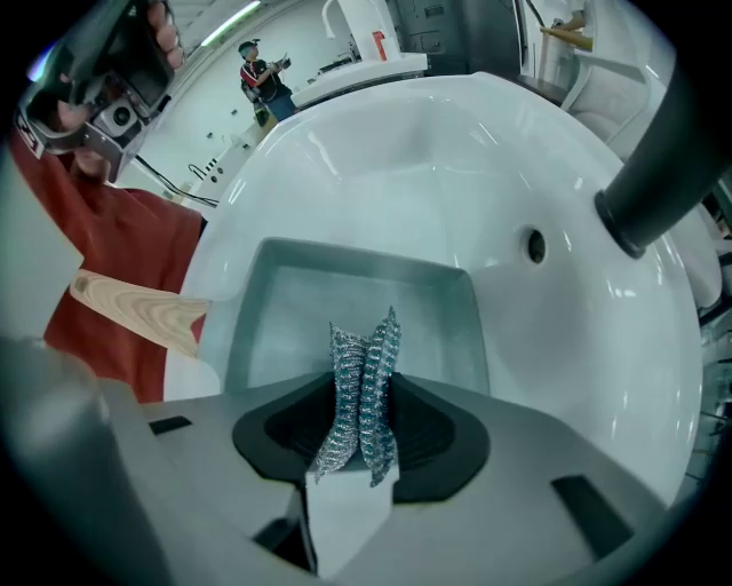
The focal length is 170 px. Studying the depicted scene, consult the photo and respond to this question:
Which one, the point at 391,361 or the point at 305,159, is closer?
the point at 391,361

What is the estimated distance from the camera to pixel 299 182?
204 mm

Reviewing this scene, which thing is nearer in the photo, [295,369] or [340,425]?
[340,425]

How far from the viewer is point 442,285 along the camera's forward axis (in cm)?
18.5

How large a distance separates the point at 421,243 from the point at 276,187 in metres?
0.194

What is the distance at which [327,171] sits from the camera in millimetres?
234

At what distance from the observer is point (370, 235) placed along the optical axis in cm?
21.1

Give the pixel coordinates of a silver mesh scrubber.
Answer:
(360, 394)

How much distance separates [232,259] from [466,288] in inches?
9.09

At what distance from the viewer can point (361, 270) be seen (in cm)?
16.9

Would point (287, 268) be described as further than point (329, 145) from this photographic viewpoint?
No

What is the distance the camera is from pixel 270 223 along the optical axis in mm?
171

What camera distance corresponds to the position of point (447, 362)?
0.521ft

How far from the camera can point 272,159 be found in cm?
19.0

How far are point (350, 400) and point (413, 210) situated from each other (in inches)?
8.63

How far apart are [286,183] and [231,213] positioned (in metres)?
0.080

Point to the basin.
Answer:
(606, 332)

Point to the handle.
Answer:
(132, 310)

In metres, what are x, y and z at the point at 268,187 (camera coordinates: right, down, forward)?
(-0.123, -0.131, 0.179)

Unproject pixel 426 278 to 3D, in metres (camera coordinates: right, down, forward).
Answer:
(0.063, -0.014, 0.179)
